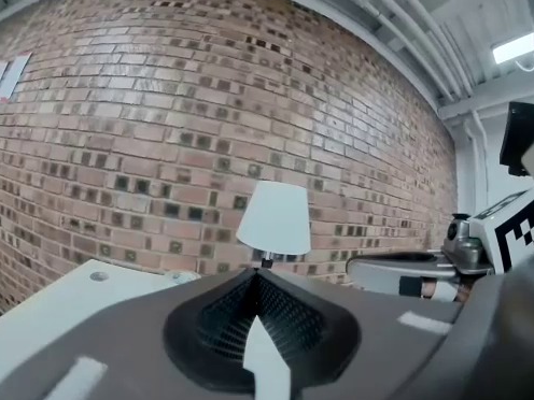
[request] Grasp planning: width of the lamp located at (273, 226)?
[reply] 18 centimeters
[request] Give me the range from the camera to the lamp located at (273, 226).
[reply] 37 centimeters
